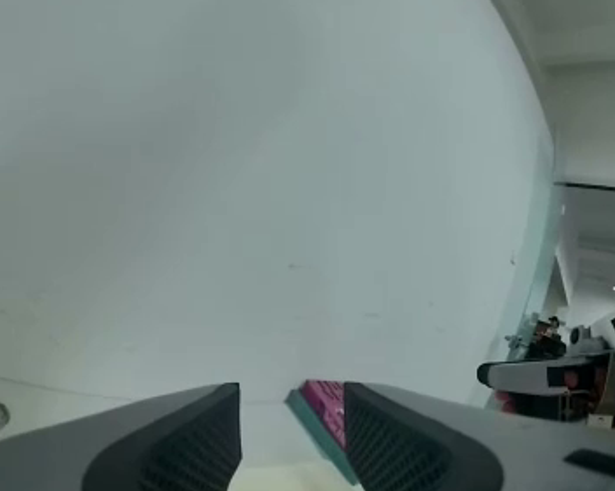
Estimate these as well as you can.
Input: Along the viewing direction, how far away is pixel x=128, y=231? Answer in a sentence.
Output: The depth of pixel x=128, y=231 is 13.7 inches.
Input: distance from camera to pixel x=268, y=285? Answer in a sentence.
Output: From the viewpoint of this photo, pixel x=268, y=285 is 19.3 inches away.
Input: what is the distance from camera to pixel x=156, y=233 minus the distance to pixel x=366, y=472
Answer in a sentence.
Output: Measured from the camera, pixel x=156, y=233 sits behind pixel x=366, y=472 by 11.5 inches.
Input: Tell me how far into the scene pixel x=418, y=214 sits, measured from the camera. Answer in a sentence.
Output: The distance between the lens and pixel x=418, y=214 is 27.5 inches.
Input: How far into the scene is pixel x=168, y=266, counting from the camera? Answer in a sentence.
Output: The picture puts pixel x=168, y=266 at a depth of 15.3 inches.
Input: Could you work out the distance between pixel x=168, y=266 and pixel x=366, y=472? Answer in a sentence.
Output: Pixel x=168, y=266 and pixel x=366, y=472 are 15.6 inches apart.
